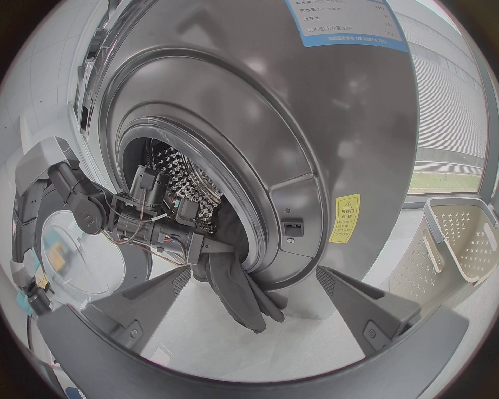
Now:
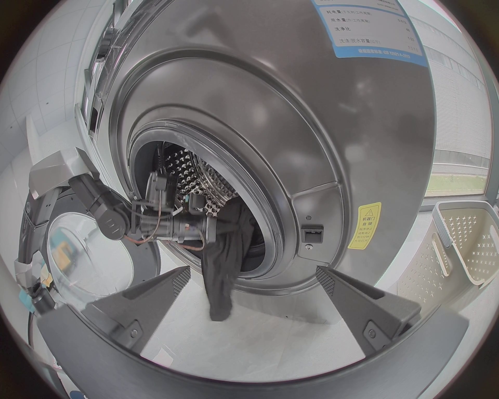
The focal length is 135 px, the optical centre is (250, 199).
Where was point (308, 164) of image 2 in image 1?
[283, 156]
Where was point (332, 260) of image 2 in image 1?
[315, 254]
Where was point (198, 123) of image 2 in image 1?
[179, 119]
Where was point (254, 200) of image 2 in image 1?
[233, 193]
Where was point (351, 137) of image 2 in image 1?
[323, 128]
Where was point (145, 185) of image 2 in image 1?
[132, 180]
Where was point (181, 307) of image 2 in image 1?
[174, 305]
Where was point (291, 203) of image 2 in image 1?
[269, 196]
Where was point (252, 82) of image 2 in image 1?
[226, 79]
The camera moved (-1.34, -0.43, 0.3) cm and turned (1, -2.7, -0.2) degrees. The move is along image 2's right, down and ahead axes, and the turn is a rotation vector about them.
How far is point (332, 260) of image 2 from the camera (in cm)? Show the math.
In image 1: (315, 254)
Lens distortion: too large to triangulate
Depth ≈ 13.6 cm
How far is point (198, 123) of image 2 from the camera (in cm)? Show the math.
In image 1: (179, 119)
Lens distortion: too large to triangulate
Depth ≈ 11.0 cm
